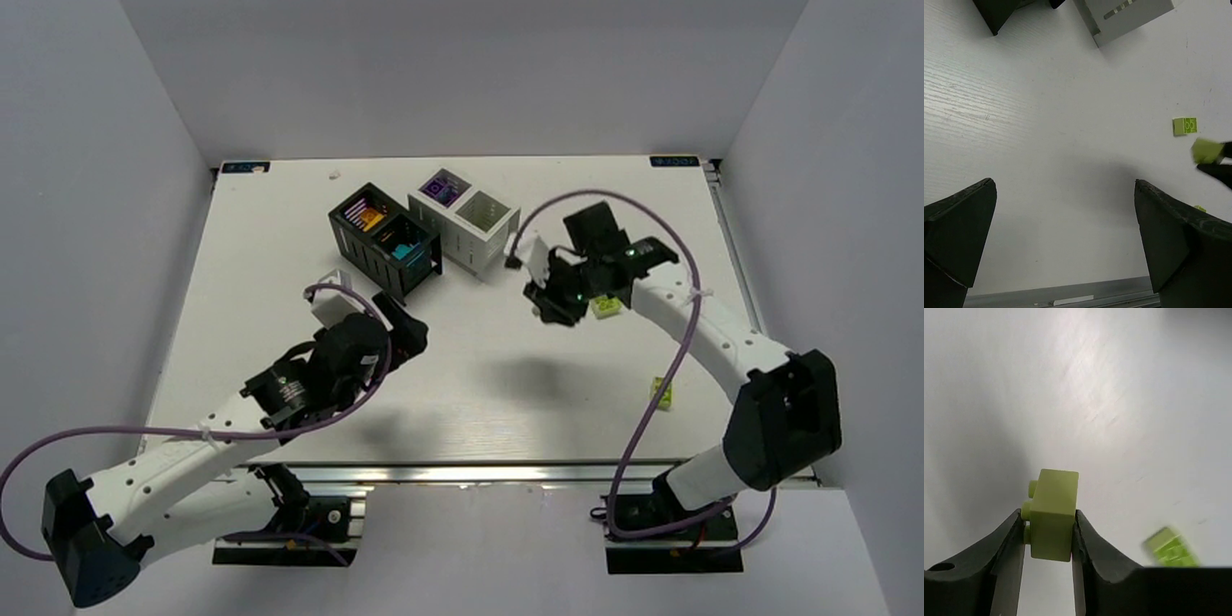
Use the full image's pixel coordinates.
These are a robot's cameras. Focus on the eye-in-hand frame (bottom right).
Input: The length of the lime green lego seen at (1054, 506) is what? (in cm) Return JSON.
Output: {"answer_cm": 4.4}
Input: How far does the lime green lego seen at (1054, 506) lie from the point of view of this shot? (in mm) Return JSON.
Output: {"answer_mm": 122}
